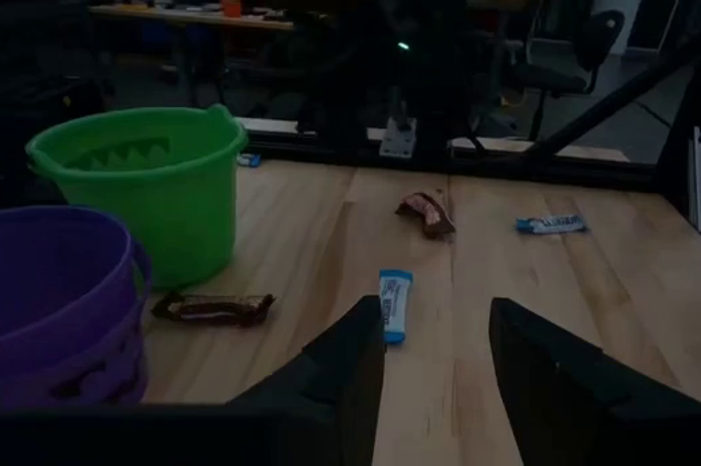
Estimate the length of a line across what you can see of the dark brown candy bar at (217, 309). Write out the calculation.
Physical size ≈ 9.8 cm
Opposite edges: (154, 307), (267, 311)
Size in pixels = √((267 − 154)² + (311 − 307)²) = 113 px
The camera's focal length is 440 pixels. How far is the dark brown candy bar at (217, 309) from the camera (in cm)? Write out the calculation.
Depth = focal length × physical size / size in pixels = 440 × 9.8 / 113 = 38.2 cm
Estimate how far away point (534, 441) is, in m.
0.080
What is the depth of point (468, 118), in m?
0.651
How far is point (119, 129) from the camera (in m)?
0.414
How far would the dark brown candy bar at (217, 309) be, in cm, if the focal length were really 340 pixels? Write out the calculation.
Depth = focal length × physical size / size in pixels = 340 × 9.8 / 113 = 29.5 cm
